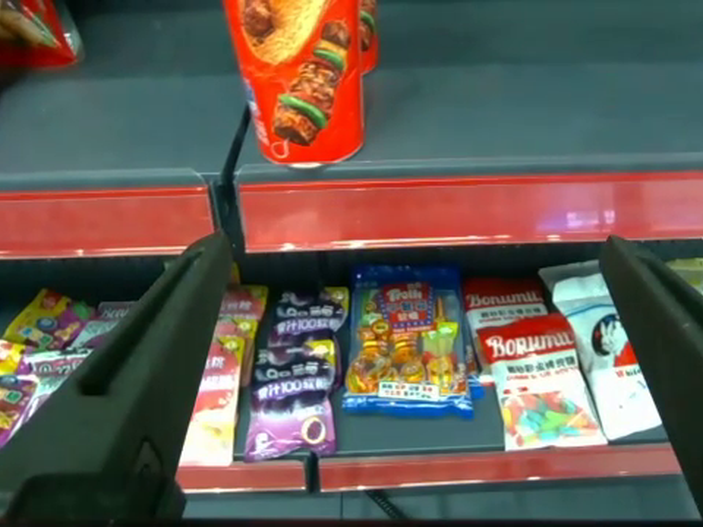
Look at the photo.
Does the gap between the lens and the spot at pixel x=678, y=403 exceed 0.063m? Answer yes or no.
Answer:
yes
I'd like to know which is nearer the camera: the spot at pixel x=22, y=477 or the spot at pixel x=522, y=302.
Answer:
spot at pixel x=22, y=477
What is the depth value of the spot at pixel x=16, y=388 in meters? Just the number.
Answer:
0.658
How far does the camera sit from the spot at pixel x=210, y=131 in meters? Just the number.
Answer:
0.316
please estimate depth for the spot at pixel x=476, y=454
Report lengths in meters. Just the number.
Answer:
0.552
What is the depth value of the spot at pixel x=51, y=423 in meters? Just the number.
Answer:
0.074
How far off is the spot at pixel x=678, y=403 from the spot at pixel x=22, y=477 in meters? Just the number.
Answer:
0.111
